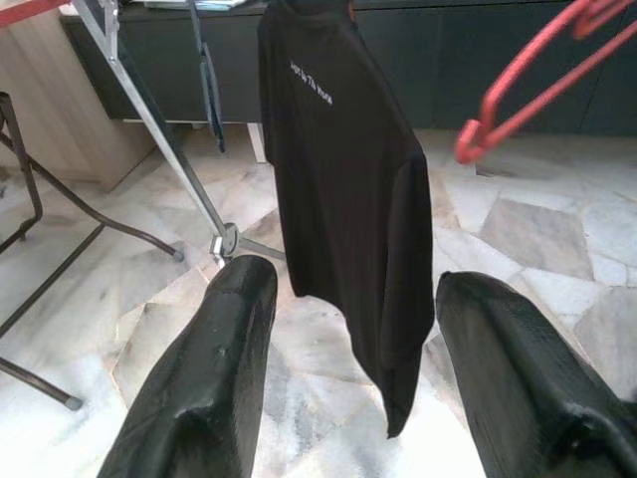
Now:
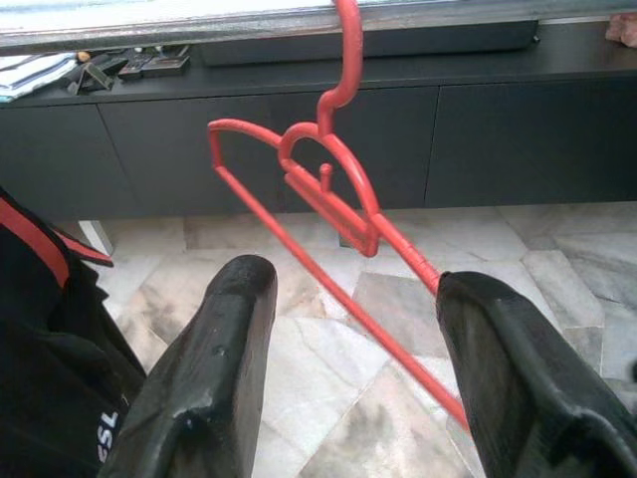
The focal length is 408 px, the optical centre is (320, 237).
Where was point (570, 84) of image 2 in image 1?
out of view
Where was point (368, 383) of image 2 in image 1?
hidden
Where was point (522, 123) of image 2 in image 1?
out of view
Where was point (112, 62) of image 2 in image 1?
out of view
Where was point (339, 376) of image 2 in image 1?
hidden
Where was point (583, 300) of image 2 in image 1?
out of view
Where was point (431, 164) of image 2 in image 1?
[595, 90]
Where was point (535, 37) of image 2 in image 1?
out of view
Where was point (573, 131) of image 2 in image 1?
out of view
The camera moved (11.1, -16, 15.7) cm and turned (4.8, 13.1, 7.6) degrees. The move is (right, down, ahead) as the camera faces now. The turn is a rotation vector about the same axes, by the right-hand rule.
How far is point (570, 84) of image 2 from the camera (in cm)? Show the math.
Same point in image 1: out of view, so can't triangulate
Estimated depth ≈ 82.5 cm
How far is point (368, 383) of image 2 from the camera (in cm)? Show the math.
Same point in image 1: hidden, so can't triangulate
Estimated depth ≈ 89.5 cm
